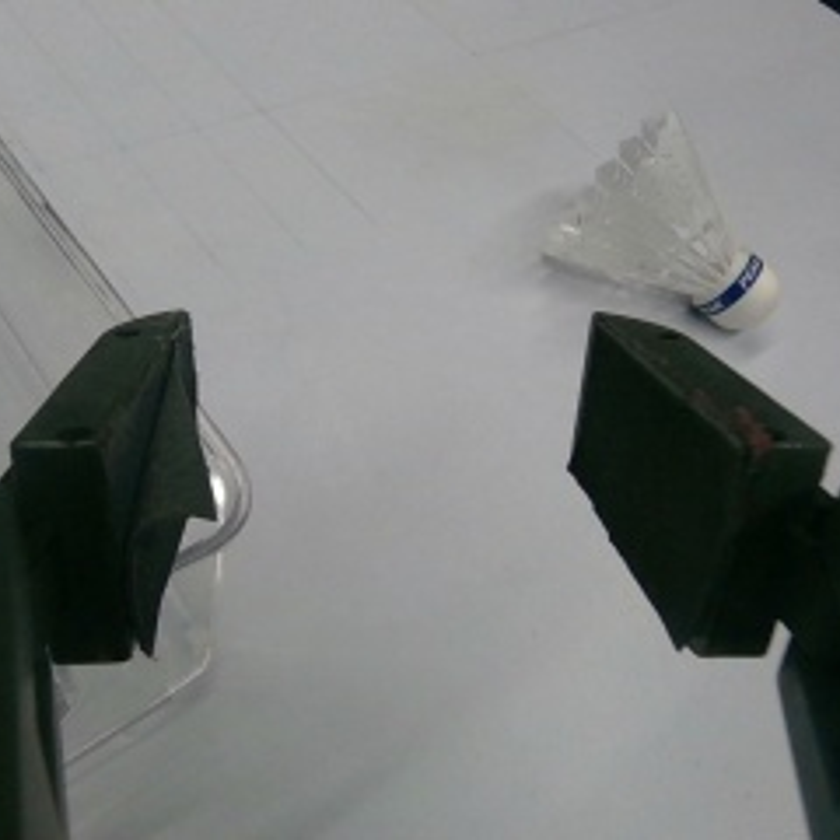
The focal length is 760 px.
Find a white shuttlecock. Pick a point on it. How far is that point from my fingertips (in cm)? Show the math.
Where the fingertips would meet: at (385, 388), depth ≈ 10.8 cm
White shuttlecock: at (645, 236), depth ≈ 24.7 cm
Forward = object depth − fingertip depth = 24.7 − 10.8 = 13.9 cm
Right of the fingertips ≈ 9.1 cm
Down from the fingertips ≈ -5.6 cm
Distance = √(forward² + right² + down²) = √(13.9² + 9.1² + (-5.6)²) = 17.5 cm
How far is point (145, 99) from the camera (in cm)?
28.9
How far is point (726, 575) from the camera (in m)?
0.083
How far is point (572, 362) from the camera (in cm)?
25.4
